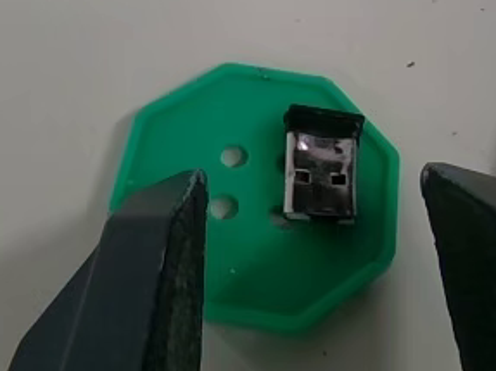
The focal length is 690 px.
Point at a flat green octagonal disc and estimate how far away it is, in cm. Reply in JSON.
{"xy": [263, 211], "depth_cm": 11.3}
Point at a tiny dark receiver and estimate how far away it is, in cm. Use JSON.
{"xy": [322, 166], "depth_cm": 11.4}
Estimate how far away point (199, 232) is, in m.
0.092
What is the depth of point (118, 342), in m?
0.062
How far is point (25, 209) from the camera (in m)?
0.113
